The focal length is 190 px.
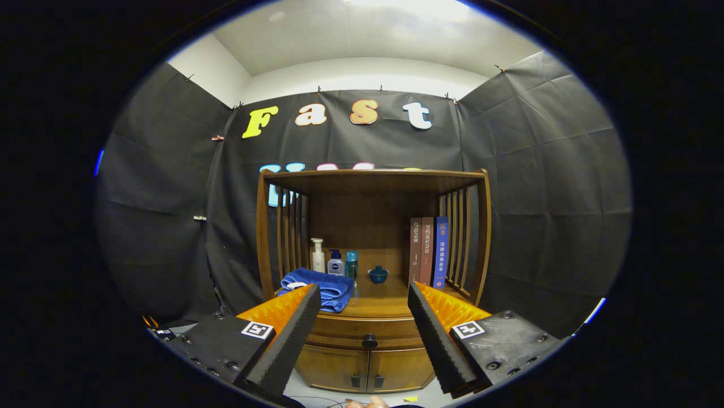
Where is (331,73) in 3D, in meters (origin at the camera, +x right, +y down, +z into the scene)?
(-0.357, -1.612, 1.353)

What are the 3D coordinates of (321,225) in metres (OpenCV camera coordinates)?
(-0.180, 0.063, 0.731)

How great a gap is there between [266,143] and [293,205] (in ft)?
2.921

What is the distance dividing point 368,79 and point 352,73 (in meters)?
0.214

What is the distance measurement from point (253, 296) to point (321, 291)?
102.3 cm

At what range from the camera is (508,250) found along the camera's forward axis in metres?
0.723

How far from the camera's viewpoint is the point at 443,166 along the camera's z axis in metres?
1.176

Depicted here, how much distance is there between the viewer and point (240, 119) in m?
1.117

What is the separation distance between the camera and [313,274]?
19.48 inches

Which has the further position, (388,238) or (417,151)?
(417,151)

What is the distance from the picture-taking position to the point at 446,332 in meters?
0.065

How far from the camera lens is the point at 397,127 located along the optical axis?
1.228 meters

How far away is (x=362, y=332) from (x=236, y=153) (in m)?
1.441

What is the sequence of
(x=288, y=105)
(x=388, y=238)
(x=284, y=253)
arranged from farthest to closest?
1. (x=288, y=105)
2. (x=388, y=238)
3. (x=284, y=253)

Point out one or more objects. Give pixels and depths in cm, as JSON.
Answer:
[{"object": "small blue-capped bottle", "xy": [336, 264], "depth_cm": 59.9}, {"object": "small dark-teal lidded pot", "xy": [377, 275], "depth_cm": 58.0}, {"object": "closed curved-front wooden drawer", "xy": [344, 331], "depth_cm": 34.6}]

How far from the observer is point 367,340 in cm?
33.2

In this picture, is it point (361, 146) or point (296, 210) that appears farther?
point (361, 146)

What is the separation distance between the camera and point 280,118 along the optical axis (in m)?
1.161
